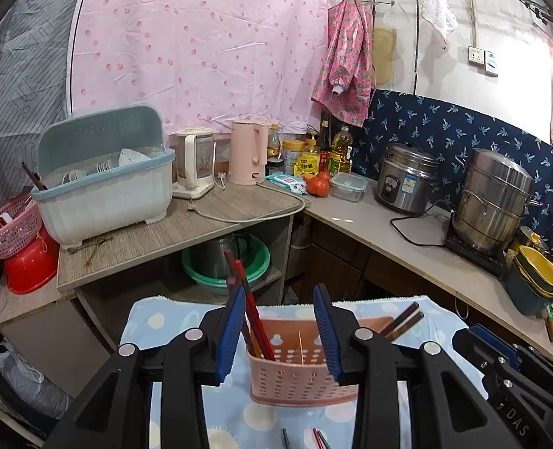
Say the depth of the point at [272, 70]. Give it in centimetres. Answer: 89.2 cm or so.
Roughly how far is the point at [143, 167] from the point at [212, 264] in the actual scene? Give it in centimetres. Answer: It's about 45.0 cm.
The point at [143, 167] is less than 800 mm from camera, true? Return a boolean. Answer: True
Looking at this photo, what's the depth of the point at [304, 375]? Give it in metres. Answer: Looks like 0.219 m.
